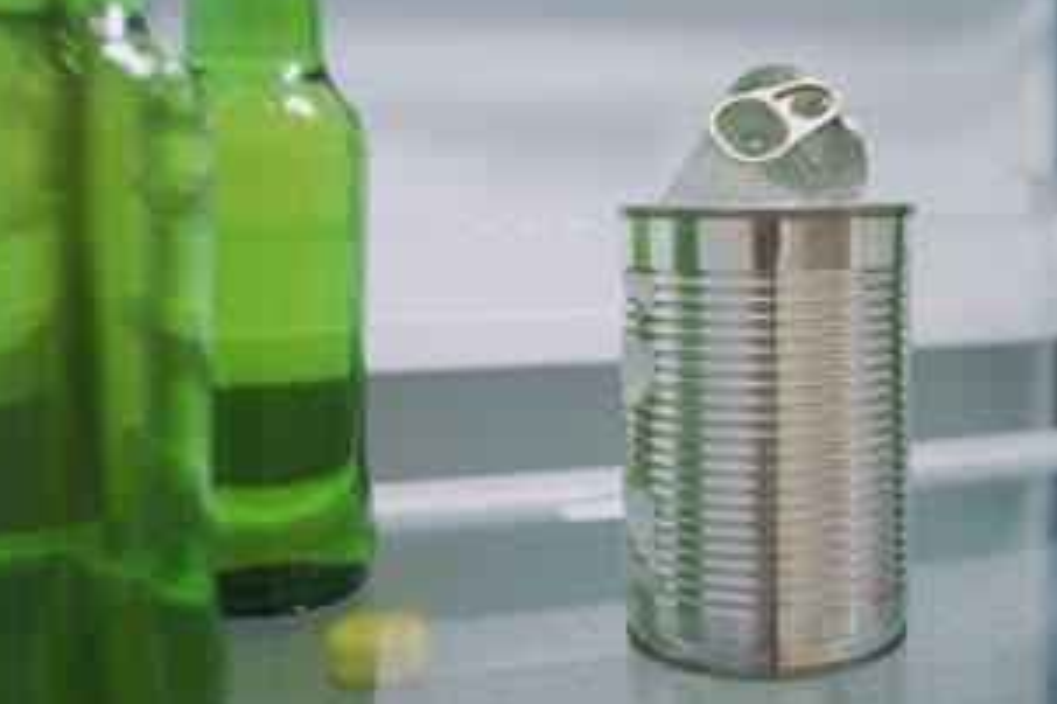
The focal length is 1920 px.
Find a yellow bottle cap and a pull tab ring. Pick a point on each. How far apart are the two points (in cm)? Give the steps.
Yellow bottle cap: pixel (376, 649), depth ≈ 51.7 cm
Pull tab ring: pixel (771, 120), depth ≈ 53.4 cm
Gap in the image plane ≈ 17.9 cm
Depth gap = 53.4 − 51.7 = 1.7 cm
Distance = √(gap in the image plane² + depth gap²) = √(17.9² + 1.7²) = 18.0 cm
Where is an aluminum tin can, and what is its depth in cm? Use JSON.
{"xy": [768, 436], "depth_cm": 48.9}
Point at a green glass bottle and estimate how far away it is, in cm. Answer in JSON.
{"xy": [281, 236], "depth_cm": 54.8}
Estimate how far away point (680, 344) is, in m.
0.496
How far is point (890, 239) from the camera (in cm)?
50.3
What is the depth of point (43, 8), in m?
0.429
